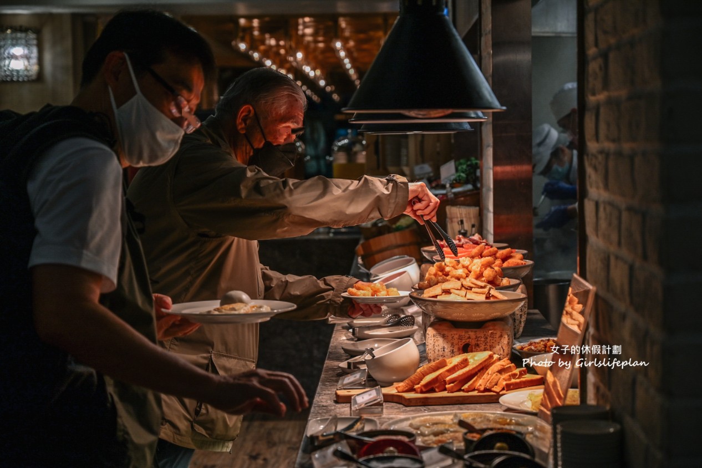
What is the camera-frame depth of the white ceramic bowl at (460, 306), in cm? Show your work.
Edge pixels: (410, 298), (527, 298)
Actual size parallel to the image plane ≈ 38.6 cm
Apparent size = 527 − 410 = 117 px
Focal length ≈ 740 px
Distance = focal length × actual size ÷ apparent size = 740 × 38.6 ÷ 117 = 244.1 cm
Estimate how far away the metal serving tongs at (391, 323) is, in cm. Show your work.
Edge pixels: (352, 334), (414, 320)
Actual size parallel to the image plane ≈ 26.8 cm
Apparent size = √((414 − 352)² + (334 − 320)²) = 64 px
Distance = focal length × actual size ÷ apparent size = 740 × 26.8 ÷ 64 = 309.9 cm
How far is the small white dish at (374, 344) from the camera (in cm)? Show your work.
Edge pixels: (341, 348), (397, 339)
Actual size parallel to the image plane ≈ 20.9 cm
Apparent size = √((397 − 341)² + (348 − 339)²) = 57 px
Distance = focal length × actual size ÷ apparent size = 740 × 20.9 ÷ 57 = 271.3 cm
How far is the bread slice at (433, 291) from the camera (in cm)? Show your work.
Edge pixels: (422, 295), (441, 286)
Actual size parallel to the image plane ≈ 7.3 cm
Apparent size = √((441 − 422)² + (295 − 286)²) = 21 px
Distance = focal length × actual size ÷ apparent size = 740 × 7.3 ÷ 21 = 257.2 cm
